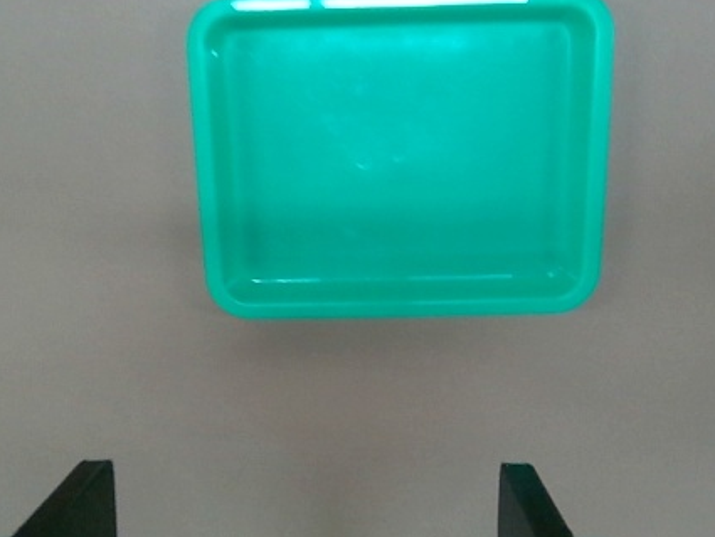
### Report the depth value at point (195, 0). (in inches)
20.4 inches

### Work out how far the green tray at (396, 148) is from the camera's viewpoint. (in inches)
21.7 inches

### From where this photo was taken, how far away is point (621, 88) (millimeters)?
535 millimeters

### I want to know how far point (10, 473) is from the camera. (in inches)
26.0 inches

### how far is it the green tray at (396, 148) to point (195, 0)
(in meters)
0.204 meters

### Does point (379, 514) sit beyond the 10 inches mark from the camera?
Yes

